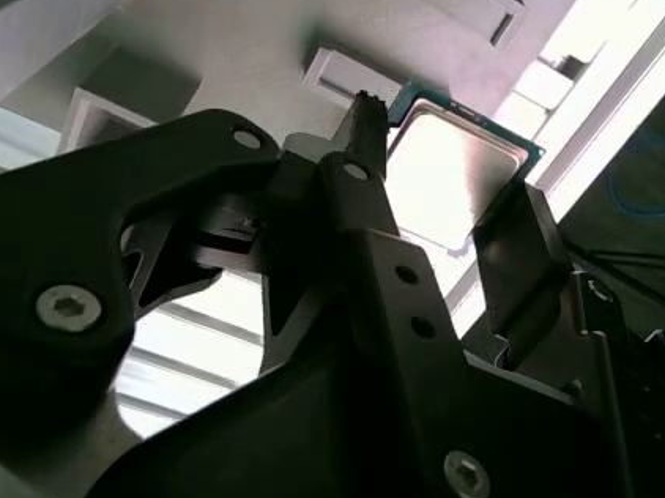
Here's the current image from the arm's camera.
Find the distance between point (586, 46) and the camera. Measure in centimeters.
~23.2cm
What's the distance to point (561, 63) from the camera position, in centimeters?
~23.8cm
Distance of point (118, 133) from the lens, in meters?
~0.255m
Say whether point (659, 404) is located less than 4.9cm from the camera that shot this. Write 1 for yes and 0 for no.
0
